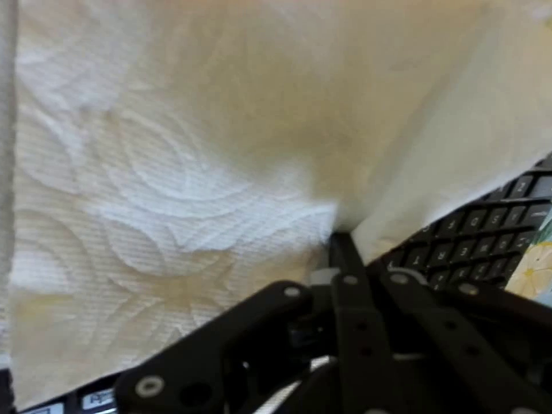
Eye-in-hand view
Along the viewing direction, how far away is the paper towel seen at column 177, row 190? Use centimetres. 14.1 centimetres
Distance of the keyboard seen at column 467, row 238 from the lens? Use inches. 10.1 inches
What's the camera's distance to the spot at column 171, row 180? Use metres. 0.139 metres
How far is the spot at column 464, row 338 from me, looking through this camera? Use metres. 0.093 metres
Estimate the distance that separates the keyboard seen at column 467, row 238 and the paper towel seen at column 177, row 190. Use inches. 7.5 inches
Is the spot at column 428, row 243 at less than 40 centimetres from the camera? yep
